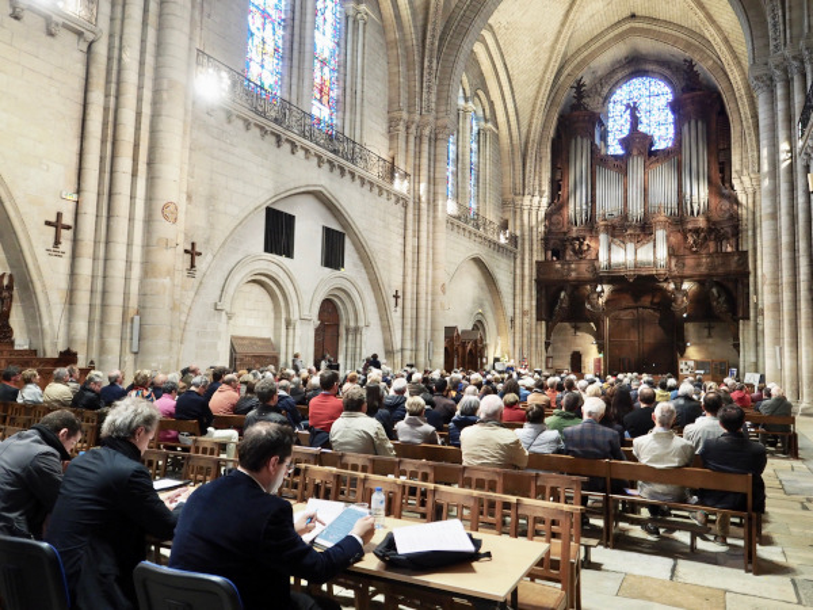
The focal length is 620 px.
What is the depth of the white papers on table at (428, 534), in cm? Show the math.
Edge pixels: (393, 538), (469, 535)
Real size ≈ 32.0 cm
Size in pixels = √((469 − 393)² + (538 − 535)²) = 76 px
Depth = focal length × real size ÷ size in pixels = 620 × 32.0 ÷ 76 = 261.1 cm
